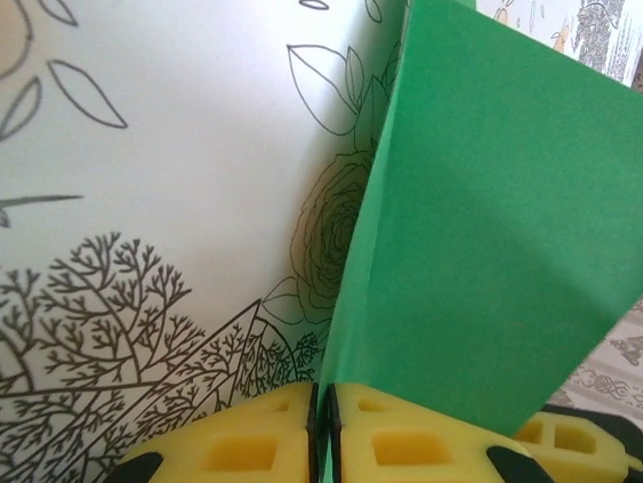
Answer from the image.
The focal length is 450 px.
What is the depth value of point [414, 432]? Approximately 0.070 m
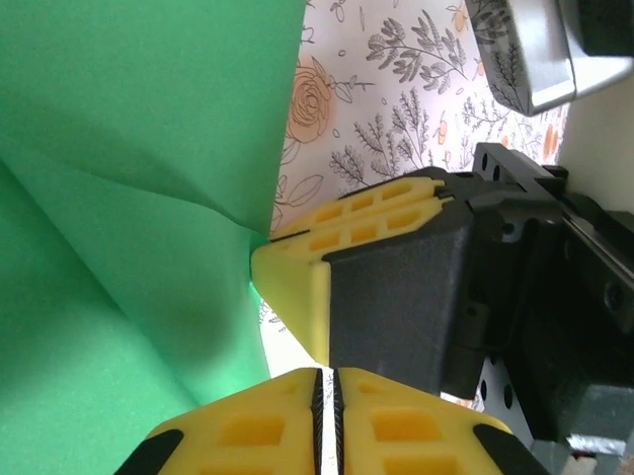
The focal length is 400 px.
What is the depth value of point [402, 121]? Approximately 0.195 m
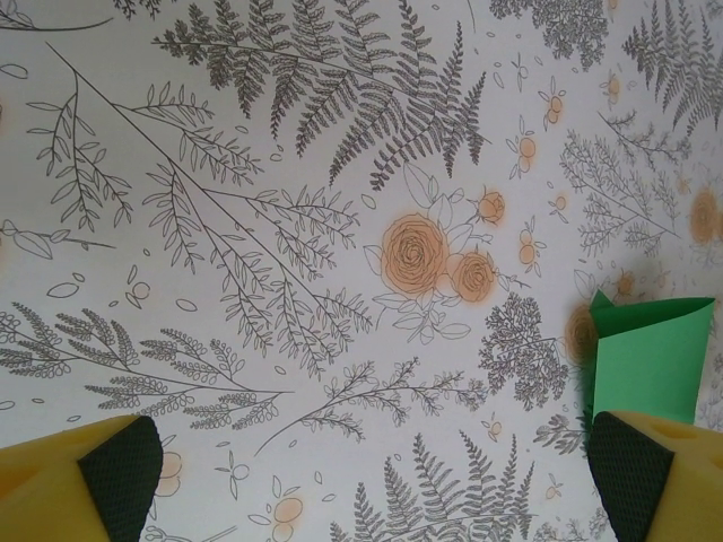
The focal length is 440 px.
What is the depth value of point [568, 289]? Approximately 0.278 m
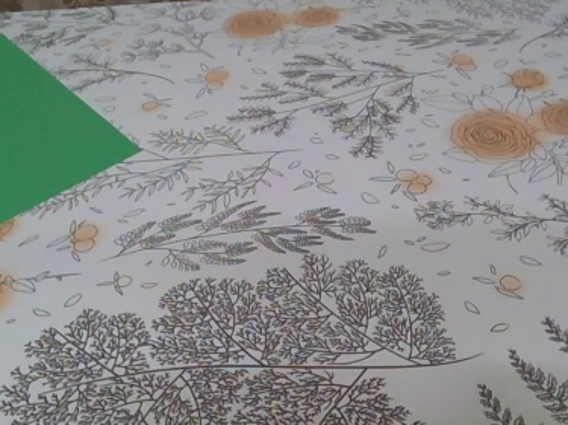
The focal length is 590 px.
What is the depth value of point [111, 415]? Approximately 0.193 m
